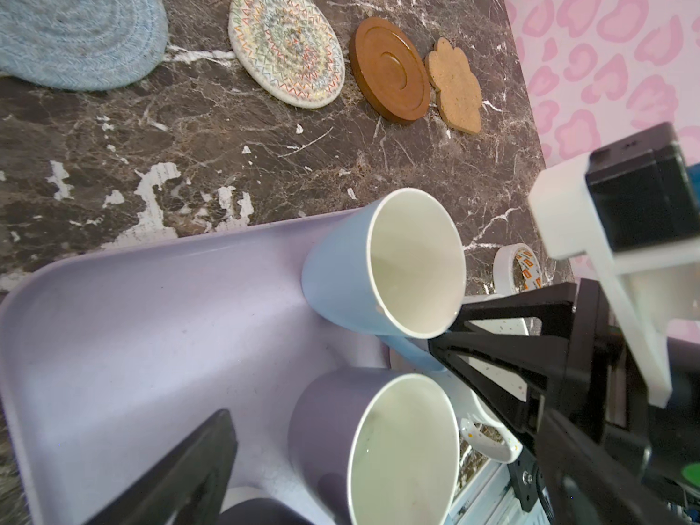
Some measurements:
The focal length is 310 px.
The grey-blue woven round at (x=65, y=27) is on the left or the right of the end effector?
left
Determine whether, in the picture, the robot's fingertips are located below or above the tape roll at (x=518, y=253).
below
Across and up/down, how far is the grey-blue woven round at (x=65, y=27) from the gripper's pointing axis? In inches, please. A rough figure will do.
left 7, then up 4
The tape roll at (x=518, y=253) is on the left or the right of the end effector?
right
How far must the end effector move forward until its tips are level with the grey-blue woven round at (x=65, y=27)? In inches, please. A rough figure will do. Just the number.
6
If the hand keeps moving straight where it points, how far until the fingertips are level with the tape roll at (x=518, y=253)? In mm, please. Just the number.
337
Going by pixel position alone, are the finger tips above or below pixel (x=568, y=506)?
above
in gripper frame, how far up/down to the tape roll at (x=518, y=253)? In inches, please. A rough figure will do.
down 5
